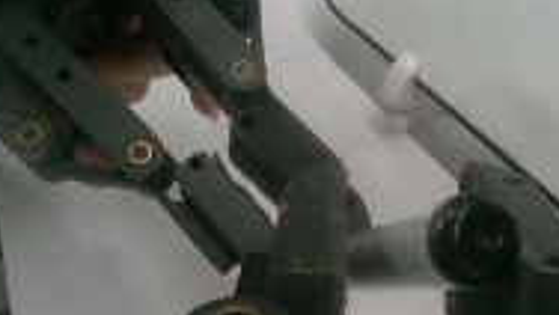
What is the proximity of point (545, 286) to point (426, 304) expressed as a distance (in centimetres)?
15.9

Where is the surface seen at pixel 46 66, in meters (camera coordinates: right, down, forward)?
(-0.051, -0.020, 0.151)

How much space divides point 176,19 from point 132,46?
0.131ft

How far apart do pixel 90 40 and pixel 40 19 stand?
0.092 feet

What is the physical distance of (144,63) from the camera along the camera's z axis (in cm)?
18.8

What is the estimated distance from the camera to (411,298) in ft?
0.747

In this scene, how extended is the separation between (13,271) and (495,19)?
0.225 meters

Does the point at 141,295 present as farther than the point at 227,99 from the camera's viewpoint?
Yes

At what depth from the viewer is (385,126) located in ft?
0.960

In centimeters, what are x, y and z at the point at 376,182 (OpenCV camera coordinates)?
(4.1, 1.1, 27.0)

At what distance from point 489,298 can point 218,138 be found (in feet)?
0.799

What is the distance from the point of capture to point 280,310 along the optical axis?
0.069 meters

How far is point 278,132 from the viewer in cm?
15.3

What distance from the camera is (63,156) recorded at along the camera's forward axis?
0.160 metres

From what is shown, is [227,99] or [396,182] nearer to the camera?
[227,99]

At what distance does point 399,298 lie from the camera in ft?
0.751

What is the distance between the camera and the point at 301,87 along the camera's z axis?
32.7 cm

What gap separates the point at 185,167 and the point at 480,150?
0.156 meters

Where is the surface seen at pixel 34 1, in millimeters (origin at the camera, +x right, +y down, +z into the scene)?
(-55, -35, 154)

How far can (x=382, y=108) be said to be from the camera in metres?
0.302
